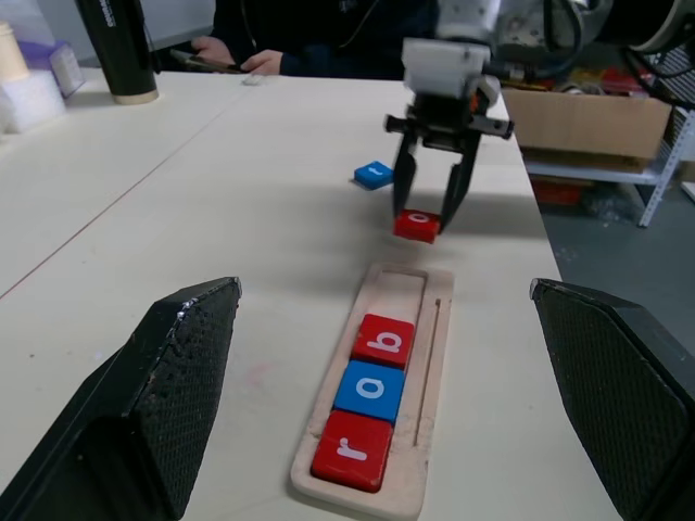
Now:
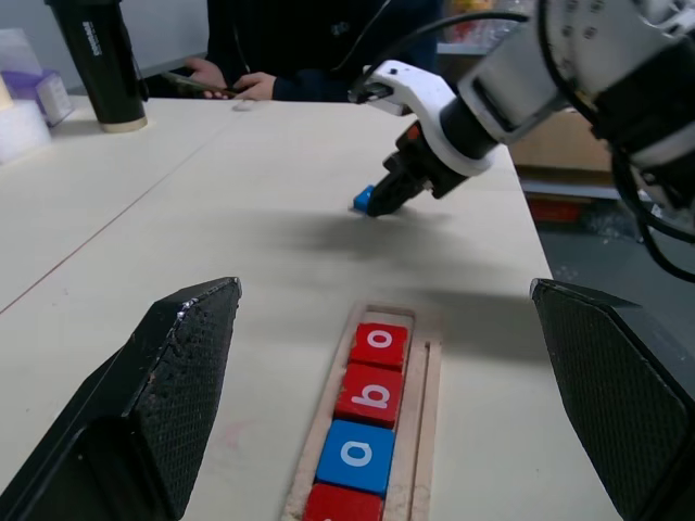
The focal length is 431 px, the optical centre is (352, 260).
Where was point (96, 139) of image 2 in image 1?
[109, 111]
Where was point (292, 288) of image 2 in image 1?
[307, 249]
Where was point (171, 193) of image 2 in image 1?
[187, 162]
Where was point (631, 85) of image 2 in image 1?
moved
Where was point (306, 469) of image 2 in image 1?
[325, 399]
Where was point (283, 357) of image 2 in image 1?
[301, 309]
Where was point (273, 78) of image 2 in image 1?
[280, 54]
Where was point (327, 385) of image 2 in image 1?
[342, 333]
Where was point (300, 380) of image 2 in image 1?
[317, 329]
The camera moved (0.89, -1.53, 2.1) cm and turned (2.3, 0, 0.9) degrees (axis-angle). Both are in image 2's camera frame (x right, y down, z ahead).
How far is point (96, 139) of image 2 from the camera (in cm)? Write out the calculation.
Match in image 1: (109, 111)
Lens distortion: small
Corrected for the turn = (109, 111) rotated by (-2.3, 0, -0.9) degrees = (110, 134)
Shift in x = 110 - 96 = 14 px
Pixels from centre = 110 - 352 = -242 px
Depth = (focal length * move right - pixels from centre * move ahead) / shift = (431 * 0.89 - (-242) * 2.1) / 14 = (383.59 - (-508.2)) / 14 = 891.79 / 14 = 63.7 cm
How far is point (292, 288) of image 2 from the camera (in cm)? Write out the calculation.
Match in image 1: (307, 249)
Lens distortion: small
Corrected for the turn = (307, 249) rotated by (-2.3, 0, -0.9) degrees = (307, 267)
Shift in y = 267 - 288 = -21 px
Pixels from centre = 267 - 260 = 7 px
Depth = (focal length * move down - pixels from centre * move ahead) / shift = (431 * (-1.53) - 7 * 2.1) / (-21) = (-659.43 - 14.7) / (-21) = -674.13 / (-21) = 32.1 cm
